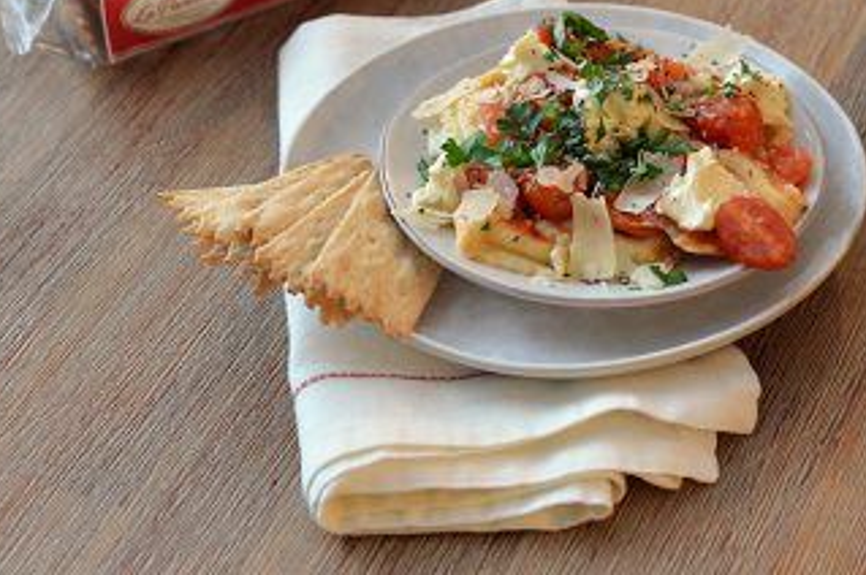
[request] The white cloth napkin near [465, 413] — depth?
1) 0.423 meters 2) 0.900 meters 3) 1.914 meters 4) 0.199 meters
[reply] 2) 0.900 meters
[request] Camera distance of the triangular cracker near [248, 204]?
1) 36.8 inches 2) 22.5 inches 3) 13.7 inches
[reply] 1) 36.8 inches
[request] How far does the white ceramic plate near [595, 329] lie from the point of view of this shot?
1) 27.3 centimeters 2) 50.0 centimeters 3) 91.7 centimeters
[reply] 3) 91.7 centimeters
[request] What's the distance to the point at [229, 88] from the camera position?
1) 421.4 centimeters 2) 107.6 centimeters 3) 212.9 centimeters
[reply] 2) 107.6 centimeters
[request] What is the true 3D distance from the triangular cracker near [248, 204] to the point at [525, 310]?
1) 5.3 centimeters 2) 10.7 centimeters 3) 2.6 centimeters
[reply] 2) 10.7 centimeters
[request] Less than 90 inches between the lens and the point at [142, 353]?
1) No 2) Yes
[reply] 2) Yes
